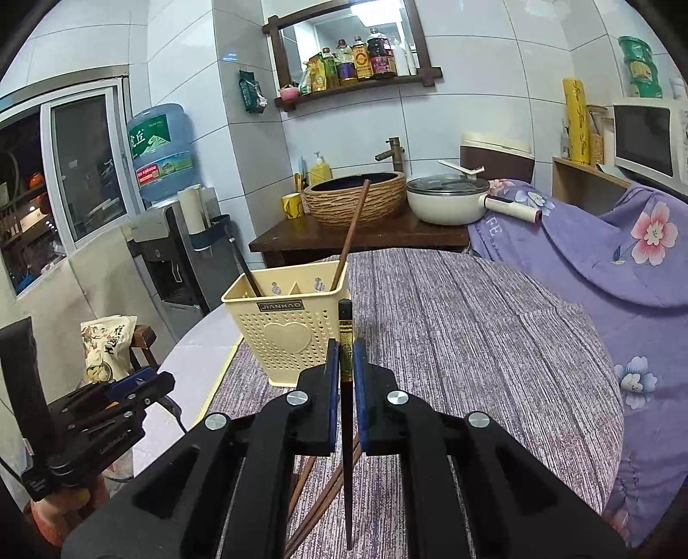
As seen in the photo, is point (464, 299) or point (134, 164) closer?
point (464, 299)

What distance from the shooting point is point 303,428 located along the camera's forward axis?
6.6 cm

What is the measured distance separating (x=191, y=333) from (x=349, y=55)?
1.17 meters

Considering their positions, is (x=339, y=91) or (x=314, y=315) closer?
(x=314, y=315)

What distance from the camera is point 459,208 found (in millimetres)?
697

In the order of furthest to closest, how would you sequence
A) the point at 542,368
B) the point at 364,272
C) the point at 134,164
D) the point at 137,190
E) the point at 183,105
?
the point at 137,190 > the point at 183,105 > the point at 134,164 > the point at 364,272 > the point at 542,368

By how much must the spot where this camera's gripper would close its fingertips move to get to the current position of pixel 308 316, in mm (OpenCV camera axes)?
(-38, 4, 142)

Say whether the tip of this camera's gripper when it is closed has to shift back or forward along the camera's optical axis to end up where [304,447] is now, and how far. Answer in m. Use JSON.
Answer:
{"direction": "back", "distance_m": 0.068}

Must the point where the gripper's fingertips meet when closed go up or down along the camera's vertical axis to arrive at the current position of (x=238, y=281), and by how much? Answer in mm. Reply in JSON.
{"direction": "up", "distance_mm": 31}

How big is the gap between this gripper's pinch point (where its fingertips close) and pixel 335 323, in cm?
14.4

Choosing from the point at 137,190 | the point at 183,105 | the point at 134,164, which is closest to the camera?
the point at 134,164

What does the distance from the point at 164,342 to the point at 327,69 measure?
4.831 ft

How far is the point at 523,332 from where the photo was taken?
33.4cm

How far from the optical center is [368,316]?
45.9 cm

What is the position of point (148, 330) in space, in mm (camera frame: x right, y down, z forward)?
(-483, 130, 515)

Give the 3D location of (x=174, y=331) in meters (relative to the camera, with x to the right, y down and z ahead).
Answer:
(-0.847, 0.269, 1.109)

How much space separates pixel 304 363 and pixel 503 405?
25.3cm

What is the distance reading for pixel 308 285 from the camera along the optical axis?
0.33 meters

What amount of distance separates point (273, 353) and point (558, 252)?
0.70 metres

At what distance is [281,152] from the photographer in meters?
1.16

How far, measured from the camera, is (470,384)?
289 millimetres

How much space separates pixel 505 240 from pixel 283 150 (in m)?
1.06

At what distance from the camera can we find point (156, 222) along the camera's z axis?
0.78 m

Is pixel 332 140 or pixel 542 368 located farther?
pixel 332 140

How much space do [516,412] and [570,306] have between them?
0.26 meters

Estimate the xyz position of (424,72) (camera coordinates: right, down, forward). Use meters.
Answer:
(0.327, -0.833, 0.802)

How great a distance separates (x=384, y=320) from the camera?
44.1cm
